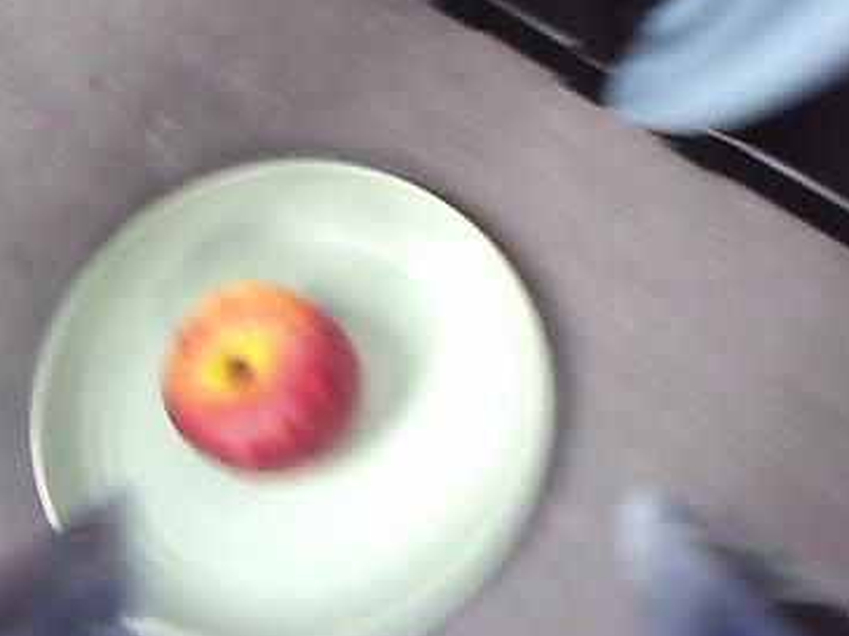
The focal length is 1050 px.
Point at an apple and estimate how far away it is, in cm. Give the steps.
Pixel: (263, 369)
Opposite edges: (174, 336), (348, 423)
Size in the image = √((348 − 174)² + (423 − 336)²) = 195 px
Actual size ≈ 7.0 cm
Depth = focal length × actual size ÷ size in the image = 1050 × 7.0 ÷ 195 = 37.7 cm
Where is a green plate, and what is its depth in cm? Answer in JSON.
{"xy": [247, 557], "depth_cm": 41.0}
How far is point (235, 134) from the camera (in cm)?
47.5
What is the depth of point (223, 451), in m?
0.369
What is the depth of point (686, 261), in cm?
43.4
